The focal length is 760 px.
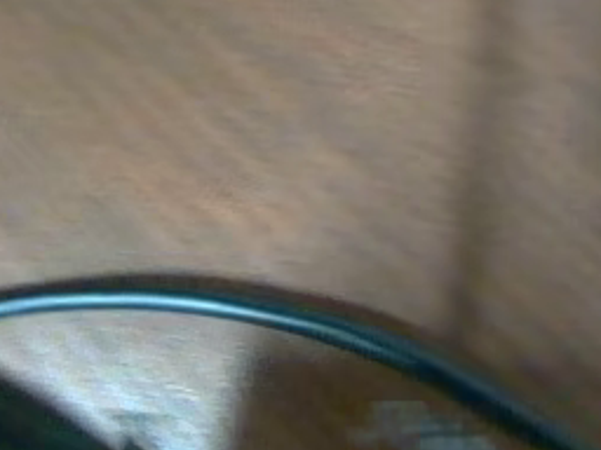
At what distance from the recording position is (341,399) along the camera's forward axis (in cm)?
11.9

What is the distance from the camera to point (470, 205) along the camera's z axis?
0.12 m

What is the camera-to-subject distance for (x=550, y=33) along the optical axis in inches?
5.05

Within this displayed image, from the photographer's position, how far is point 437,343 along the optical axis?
0.394 ft

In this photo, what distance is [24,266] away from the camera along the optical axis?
125 millimetres

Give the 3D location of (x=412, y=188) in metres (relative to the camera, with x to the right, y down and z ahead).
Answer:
(0.018, -0.006, 0.125)

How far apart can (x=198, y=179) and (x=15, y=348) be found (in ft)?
0.13

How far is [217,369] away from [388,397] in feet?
0.09

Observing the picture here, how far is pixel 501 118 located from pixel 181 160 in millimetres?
53

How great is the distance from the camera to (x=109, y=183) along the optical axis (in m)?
0.13

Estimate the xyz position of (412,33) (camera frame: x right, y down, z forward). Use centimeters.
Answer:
(1.9, -3.2, 12.9)

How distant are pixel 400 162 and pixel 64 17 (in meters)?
0.06

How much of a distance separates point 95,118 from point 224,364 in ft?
0.15

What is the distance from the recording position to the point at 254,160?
0.415ft

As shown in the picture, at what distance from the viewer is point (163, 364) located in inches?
4.77

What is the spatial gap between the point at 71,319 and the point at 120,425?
19 millimetres

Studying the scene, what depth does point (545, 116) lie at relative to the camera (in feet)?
0.41

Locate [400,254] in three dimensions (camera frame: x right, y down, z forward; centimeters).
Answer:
(1.6, 0.5, 12.3)
